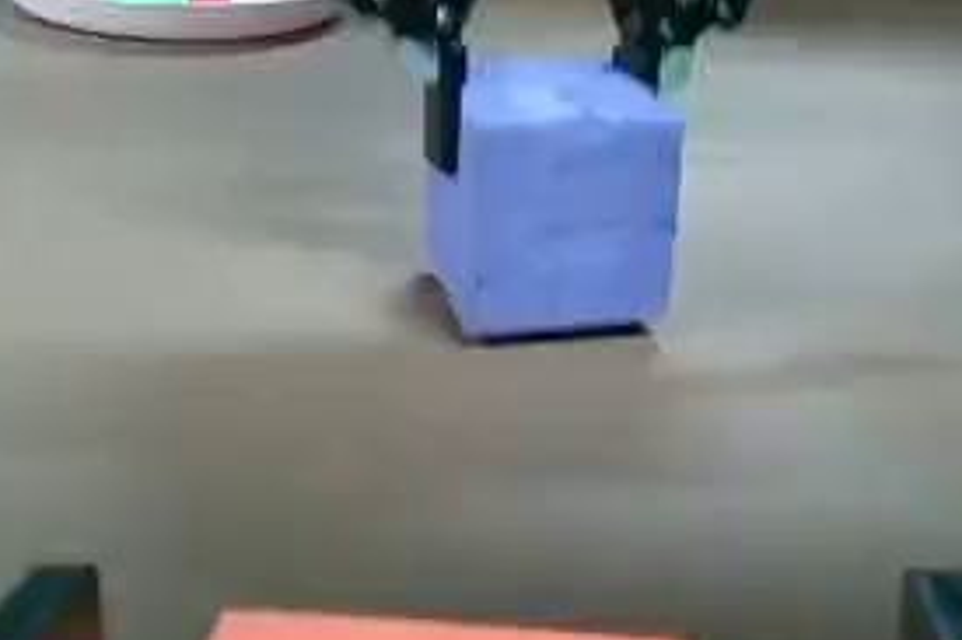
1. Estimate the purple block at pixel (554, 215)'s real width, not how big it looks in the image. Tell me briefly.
The purple block at pixel (554, 215) measures 71 mm across.
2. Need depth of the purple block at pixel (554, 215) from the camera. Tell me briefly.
Measured from the camera, the purple block at pixel (554, 215) is 369 mm away.
